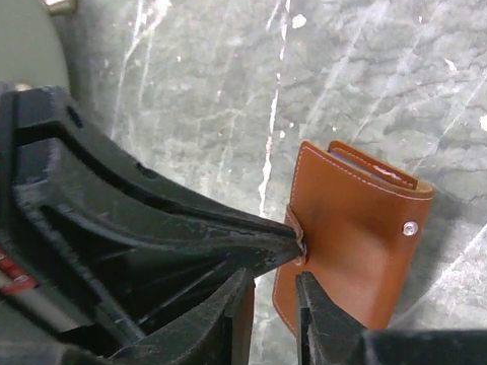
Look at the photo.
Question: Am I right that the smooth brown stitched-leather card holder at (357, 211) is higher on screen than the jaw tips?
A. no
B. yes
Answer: B

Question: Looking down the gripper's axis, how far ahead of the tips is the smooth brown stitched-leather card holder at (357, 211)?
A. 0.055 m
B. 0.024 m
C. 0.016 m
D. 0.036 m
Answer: D

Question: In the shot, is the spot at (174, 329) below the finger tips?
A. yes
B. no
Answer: A

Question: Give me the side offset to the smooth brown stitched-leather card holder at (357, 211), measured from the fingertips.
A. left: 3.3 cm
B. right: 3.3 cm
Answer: B

